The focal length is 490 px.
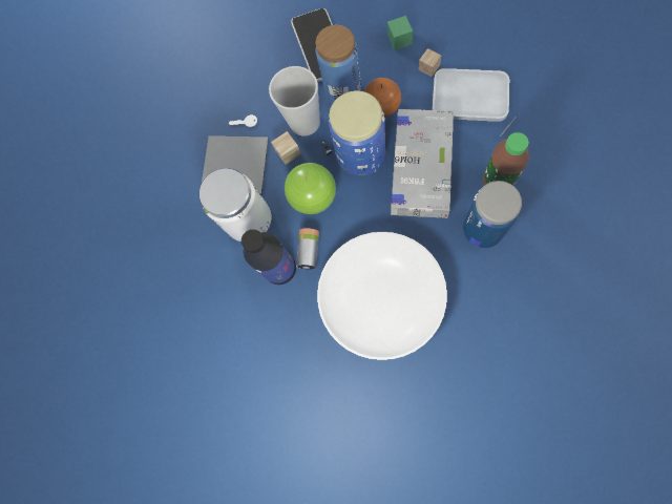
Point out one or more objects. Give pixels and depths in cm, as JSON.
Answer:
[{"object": "jar", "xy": [358, 132], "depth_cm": 72.2}, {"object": "cup", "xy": [296, 93], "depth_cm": 85.4}, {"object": "tile", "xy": [237, 156], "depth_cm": 88.2}, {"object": "block", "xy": [429, 62], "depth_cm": 86.2}]

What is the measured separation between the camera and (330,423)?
749 mm

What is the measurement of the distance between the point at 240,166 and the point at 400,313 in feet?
1.246

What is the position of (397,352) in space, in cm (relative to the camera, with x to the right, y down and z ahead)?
(9.2, 15.0, 73.2)

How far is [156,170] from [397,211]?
43.8cm

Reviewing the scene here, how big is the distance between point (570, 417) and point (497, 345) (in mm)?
144

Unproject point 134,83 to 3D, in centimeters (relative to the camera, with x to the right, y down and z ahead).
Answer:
(-38.1, -31.9, 95.2)

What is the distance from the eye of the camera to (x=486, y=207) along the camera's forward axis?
0.677 meters

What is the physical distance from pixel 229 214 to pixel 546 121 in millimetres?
561

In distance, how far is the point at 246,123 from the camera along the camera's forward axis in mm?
899

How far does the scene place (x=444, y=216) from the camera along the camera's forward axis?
2.647ft

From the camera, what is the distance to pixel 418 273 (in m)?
0.780

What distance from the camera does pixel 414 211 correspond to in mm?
797

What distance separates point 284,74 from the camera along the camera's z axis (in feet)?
2.640

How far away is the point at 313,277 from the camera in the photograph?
0.812m

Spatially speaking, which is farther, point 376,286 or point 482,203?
point 376,286

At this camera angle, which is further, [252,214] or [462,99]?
[462,99]

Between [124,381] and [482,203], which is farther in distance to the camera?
[124,381]
